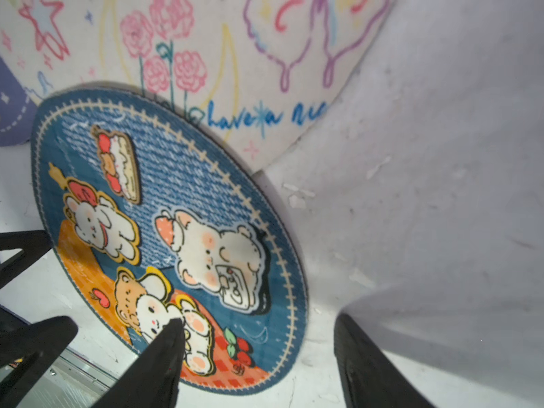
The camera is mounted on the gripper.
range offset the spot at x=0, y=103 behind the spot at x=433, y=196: 4.7 centimeters
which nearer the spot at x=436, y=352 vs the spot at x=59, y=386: The spot at x=436, y=352
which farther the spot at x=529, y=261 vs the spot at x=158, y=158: The spot at x=158, y=158
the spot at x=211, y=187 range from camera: 8.9 centimeters
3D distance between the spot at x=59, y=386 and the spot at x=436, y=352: 47.1 centimeters
